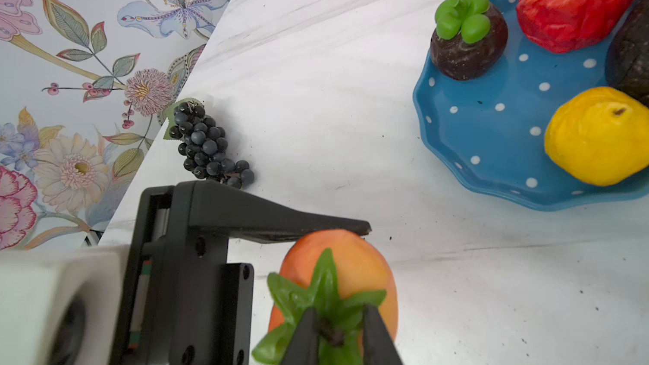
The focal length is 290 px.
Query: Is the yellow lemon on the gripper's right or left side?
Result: right
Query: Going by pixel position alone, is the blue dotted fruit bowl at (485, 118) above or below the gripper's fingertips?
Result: above
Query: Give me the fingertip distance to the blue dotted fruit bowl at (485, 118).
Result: 223 mm
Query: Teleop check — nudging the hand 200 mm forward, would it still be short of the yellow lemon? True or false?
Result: false
